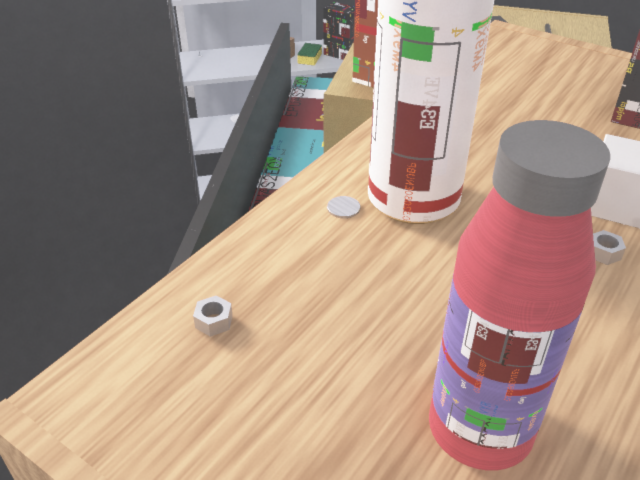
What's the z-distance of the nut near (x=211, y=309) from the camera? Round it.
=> Close to 0.32 meters.
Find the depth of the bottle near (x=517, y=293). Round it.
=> 0.20 meters from the camera.
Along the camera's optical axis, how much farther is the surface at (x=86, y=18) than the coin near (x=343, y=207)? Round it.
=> 3.29 meters.
